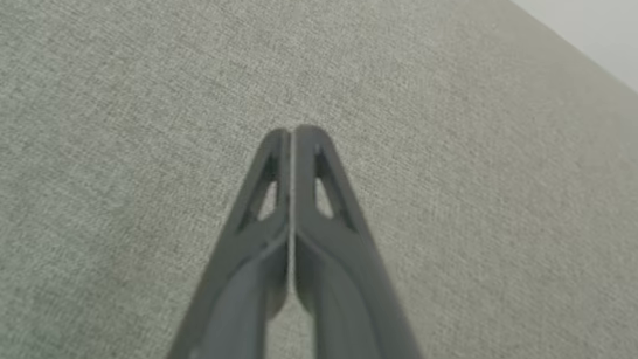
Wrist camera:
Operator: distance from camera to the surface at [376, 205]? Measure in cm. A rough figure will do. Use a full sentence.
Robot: The z-distance from the camera to the surface at [376, 205] is 21 cm.
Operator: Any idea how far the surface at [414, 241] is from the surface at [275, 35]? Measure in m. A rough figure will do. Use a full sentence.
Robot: Measured point to point, the surface at [414, 241] and the surface at [275, 35] are 0.10 m apart.
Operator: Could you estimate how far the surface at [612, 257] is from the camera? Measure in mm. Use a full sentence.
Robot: The z-distance from the camera to the surface at [612, 257] is 279 mm.
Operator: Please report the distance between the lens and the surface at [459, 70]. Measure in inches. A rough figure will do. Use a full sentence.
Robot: The surface at [459, 70] sits 12 in from the camera.
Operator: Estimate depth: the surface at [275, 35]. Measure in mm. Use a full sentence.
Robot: From where the picture was taken, the surface at [275, 35] is about 228 mm away.
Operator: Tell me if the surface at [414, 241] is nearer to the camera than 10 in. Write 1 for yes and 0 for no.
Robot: 1
